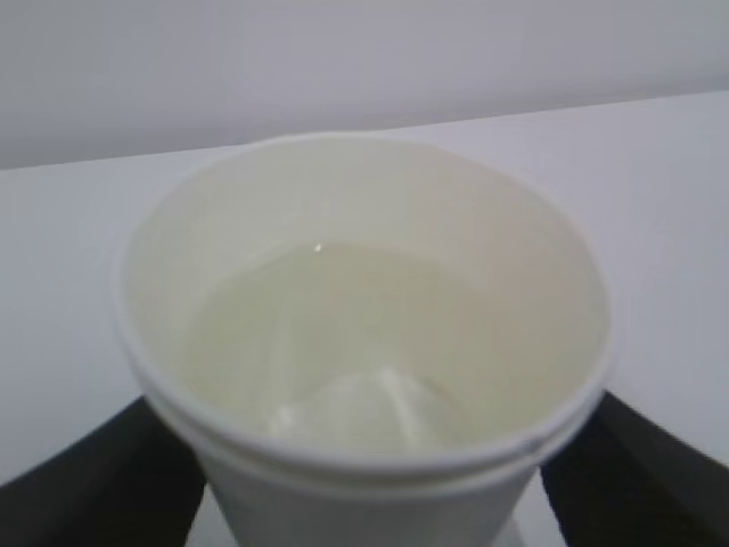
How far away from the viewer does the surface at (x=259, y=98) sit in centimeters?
Looks like 31.2 cm.
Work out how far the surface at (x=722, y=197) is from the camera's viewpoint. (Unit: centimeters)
26.5 cm or so.
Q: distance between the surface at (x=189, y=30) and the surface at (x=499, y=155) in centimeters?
Somewhere around 17.0 cm.
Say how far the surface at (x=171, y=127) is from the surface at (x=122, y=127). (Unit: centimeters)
My estimate is 2.5 cm.
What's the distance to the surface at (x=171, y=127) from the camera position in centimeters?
31.1 cm or so.
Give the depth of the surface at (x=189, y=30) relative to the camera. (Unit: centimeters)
Roughly 28.1 cm.
